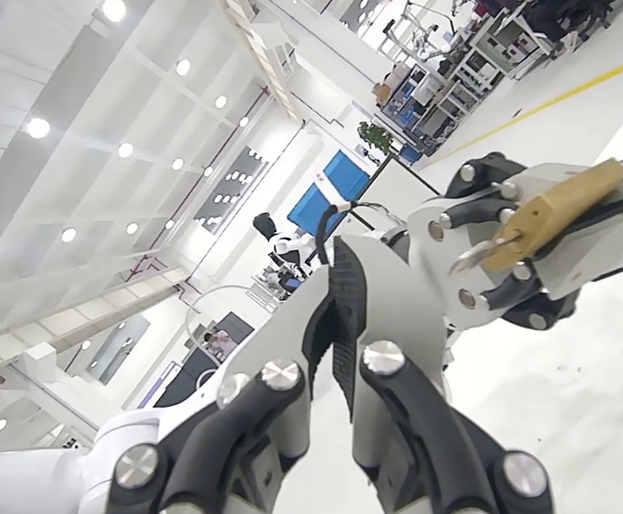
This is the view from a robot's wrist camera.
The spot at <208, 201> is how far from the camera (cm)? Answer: Estimated at 715 cm.
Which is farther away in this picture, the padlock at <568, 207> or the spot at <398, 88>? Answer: The farther one is the spot at <398, 88>.
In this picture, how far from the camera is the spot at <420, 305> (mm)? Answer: Depth: 114 mm.
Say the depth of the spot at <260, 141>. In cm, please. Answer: The spot at <260, 141> sits about 709 cm away.
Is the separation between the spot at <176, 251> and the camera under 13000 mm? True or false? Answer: True.
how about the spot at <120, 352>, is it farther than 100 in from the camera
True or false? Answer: True.
